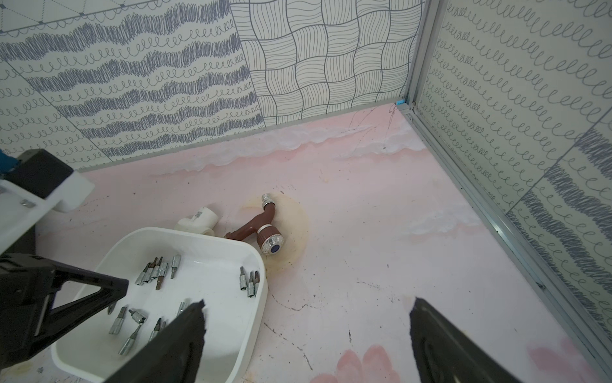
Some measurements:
Tell me the distance from the viewpoint to the spot at pixel (206, 75). Say it as you would aloud. Four hundred sixty-one millimetres
Of the spot at pixel (233, 163) and the spot at pixel (438, 372), is the latter farther from the camera? Write 1 for yes and 0 for no. 0
Looking at this photo, is the spot at pixel (73, 189) or the spot at pixel (136, 342) farther from where the picture was taken? The spot at pixel (136, 342)
Which is closer to the camera if you compare the spot at pixel (112, 230) and the spot at pixel (371, 286)? The spot at pixel (371, 286)
Quick check: how far is the spot at pixel (438, 372) from the spot at pixel (136, 342)? Say it as you would aloud. Three hundred eighty-three millimetres
